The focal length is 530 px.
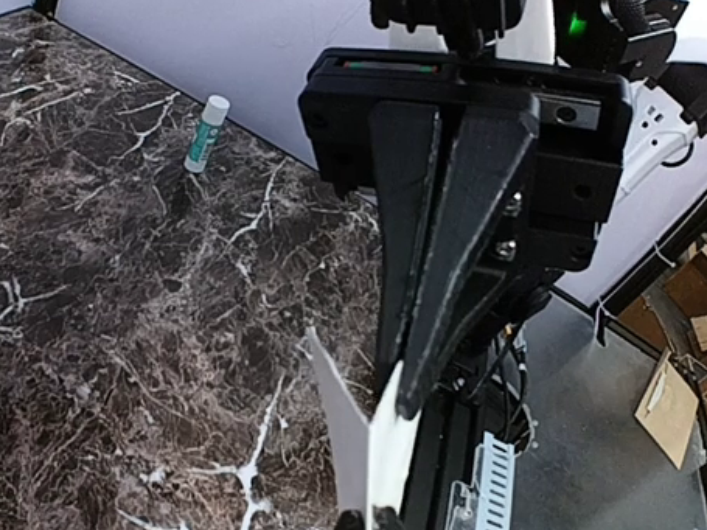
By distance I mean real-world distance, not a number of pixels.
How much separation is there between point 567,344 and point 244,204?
0.467m

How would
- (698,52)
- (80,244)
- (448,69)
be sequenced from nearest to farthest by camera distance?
(448,69), (698,52), (80,244)

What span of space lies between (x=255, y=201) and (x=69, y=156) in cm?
21.2

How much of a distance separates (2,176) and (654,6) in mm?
528

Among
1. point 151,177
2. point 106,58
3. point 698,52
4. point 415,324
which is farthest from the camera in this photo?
point 106,58

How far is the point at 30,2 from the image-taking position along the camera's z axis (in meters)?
0.663

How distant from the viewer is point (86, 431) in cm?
32.5

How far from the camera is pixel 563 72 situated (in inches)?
5.67

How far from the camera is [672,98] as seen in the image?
404mm

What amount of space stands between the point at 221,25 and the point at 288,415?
21.09 inches

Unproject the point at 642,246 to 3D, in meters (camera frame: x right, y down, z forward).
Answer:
(0.424, -0.025, 0.705)

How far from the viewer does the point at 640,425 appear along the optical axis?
2.120 feet

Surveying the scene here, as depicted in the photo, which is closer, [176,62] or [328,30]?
[328,30]

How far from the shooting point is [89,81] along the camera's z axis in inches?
23.05

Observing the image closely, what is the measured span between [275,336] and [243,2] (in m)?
0.460

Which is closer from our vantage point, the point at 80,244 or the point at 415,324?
the point at 415,324

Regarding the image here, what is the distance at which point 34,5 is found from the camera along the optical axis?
679 mm

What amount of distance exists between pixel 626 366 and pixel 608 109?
71.5 cm

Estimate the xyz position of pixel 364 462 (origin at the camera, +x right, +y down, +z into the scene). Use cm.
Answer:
(0.2, 3.6, 9.2)

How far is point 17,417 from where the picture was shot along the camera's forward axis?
11.94 inches

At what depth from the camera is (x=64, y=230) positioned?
426mm

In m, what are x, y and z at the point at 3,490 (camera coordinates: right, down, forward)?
(-0.220, 0.144, 0.267)
